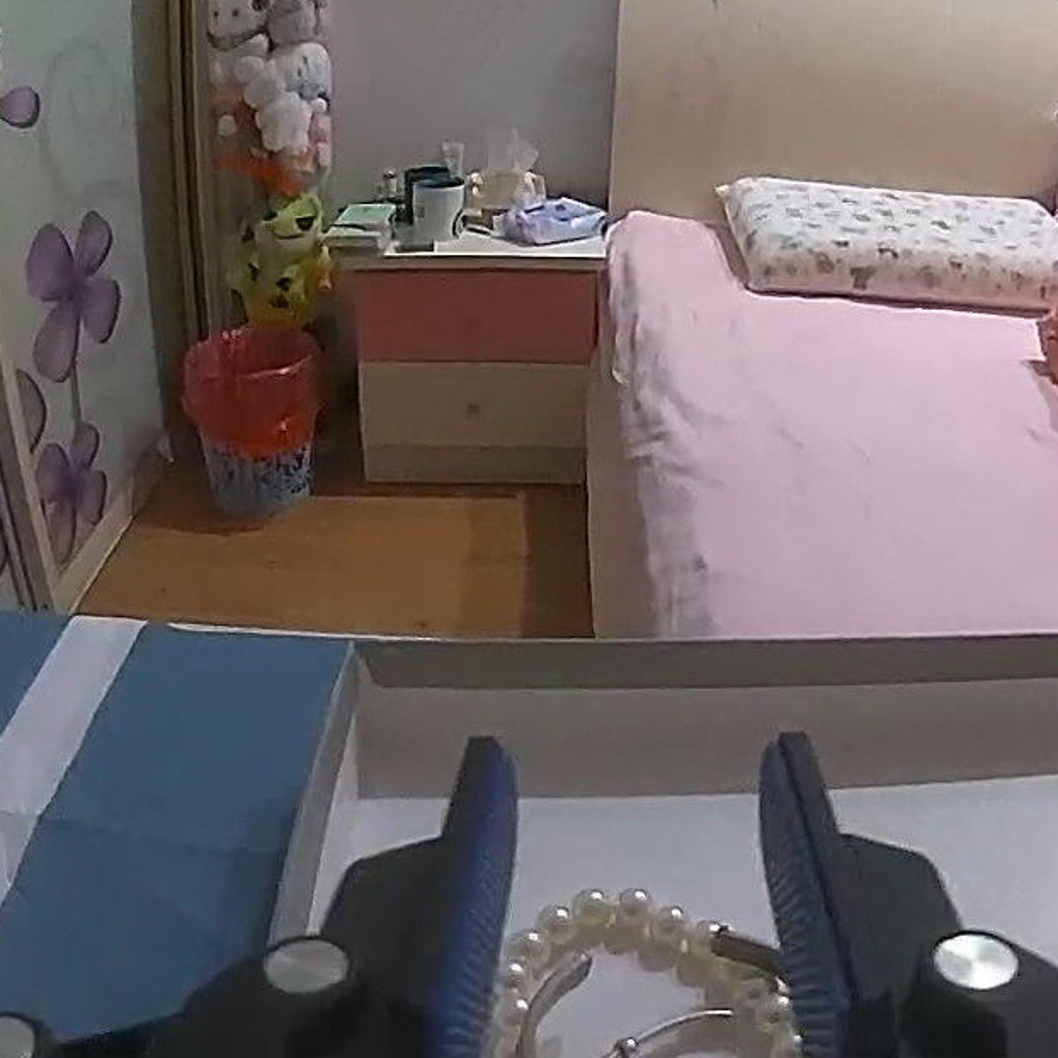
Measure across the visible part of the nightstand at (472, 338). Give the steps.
Real size: about 45.8 cm
Edges: (471, 481), (474, 233)
Size in the image = sqrt((474 - 471)^2 + (481 - 233)^2) = 248 px
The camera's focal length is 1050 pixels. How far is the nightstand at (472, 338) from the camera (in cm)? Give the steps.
Distance from the camera = focal length * real size / size in the image = 1050 * 45.8 / 248 = 193.9 cm
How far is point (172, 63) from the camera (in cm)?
176.7
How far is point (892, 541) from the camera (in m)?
1.016
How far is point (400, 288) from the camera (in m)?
1.761
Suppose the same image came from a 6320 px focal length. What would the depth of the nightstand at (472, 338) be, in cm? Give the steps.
Distance from the camera = focal length * real size / size in the image = 6320 * 45.8 / 248 = 1167.2 cm
